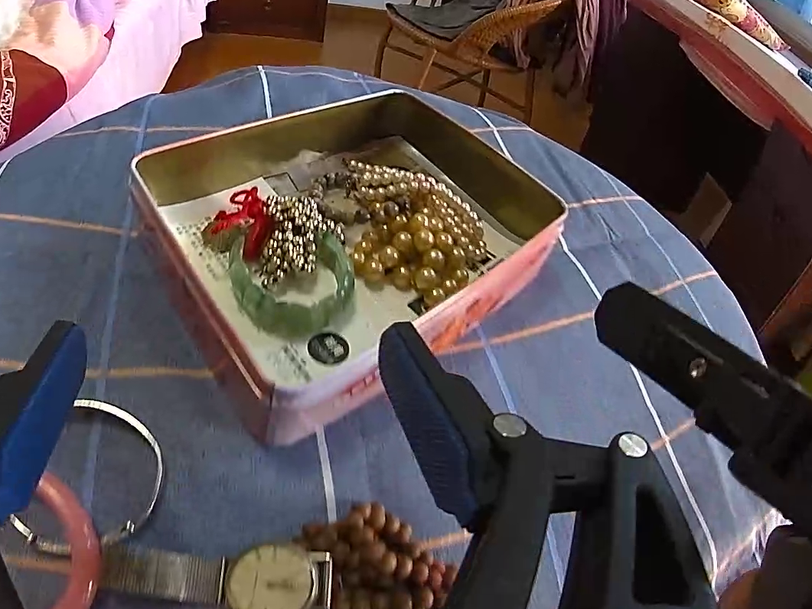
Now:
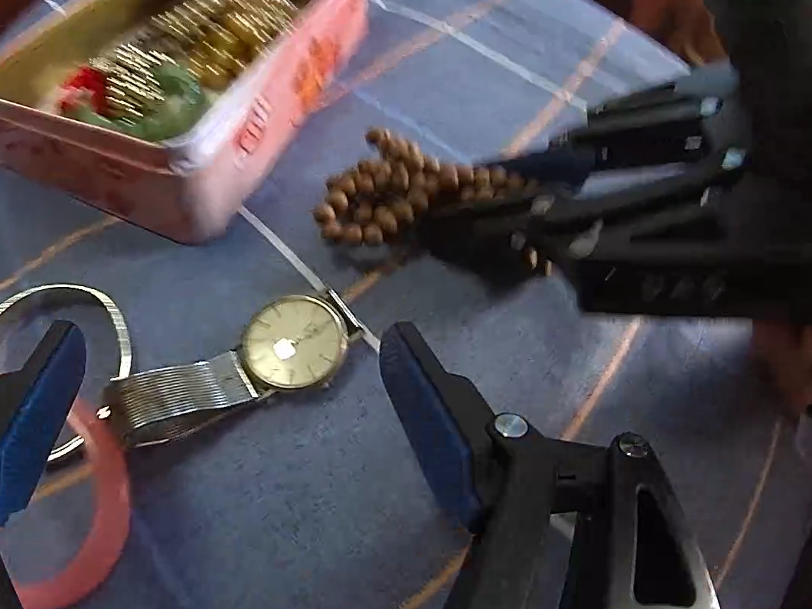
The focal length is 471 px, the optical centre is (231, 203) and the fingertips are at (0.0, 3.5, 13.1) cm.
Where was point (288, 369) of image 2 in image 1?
[251, 601]
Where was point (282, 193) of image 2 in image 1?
[361, 434]
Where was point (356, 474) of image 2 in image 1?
out of view
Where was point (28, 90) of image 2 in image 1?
[198, 179]
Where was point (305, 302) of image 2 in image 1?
[300, 559]
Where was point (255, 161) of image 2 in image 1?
[355, 400]
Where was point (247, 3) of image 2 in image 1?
[440, 198]
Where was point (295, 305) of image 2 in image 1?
[291, 556]
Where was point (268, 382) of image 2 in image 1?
[231, 601]
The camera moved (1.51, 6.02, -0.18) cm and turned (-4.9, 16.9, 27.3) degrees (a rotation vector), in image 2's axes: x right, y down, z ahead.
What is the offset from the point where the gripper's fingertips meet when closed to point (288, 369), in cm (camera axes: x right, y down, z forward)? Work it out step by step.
Same point in image 1: (251, 601)
Lens distortion: too large to triangulate
Estimated depth ≈ 12.7 cm
Right of the camera ≈ 1.6 cm
Down from the camera ≈ 4.7 cm
From the fingertips = (right, down, depth) - fingertips = (1.6, 4.7, 12.7) - (0.0, 3.5, 13.1) = (1.6, 1.2, -0.4) cm
Between the fingers? maybe
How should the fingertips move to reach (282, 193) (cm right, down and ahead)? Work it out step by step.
Same point in image 1: (361, 434)
Lens distortion: too large to triangulate
Estimated depth ≈ 19.2 cm
Right of the camera = (x - centre x) × depth / focal length = (282 - 231) × 19.2 / 471 = 2.1 cm
Down from the camera = (y - centre y) × depth / focal length = (193 - 203) × 19.2 / 471 = -0.4 cm
From the fingertips = (right, down, depth) - fingertips = (2.1, -0.4, 19.2) - (0.0, 3.5, 13.1) = (2.1, -3.9, 6.1) cm
Between the fingers? no
